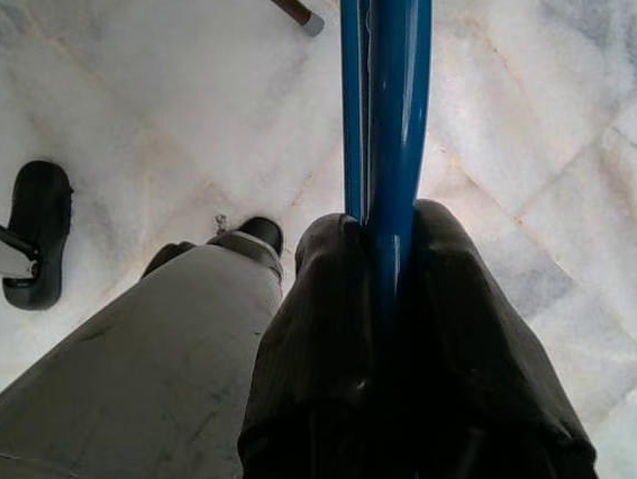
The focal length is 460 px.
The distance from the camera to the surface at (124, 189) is 0.613 m.
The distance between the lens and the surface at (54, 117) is 0.601 m.
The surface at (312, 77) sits 0.620 m from the camera.
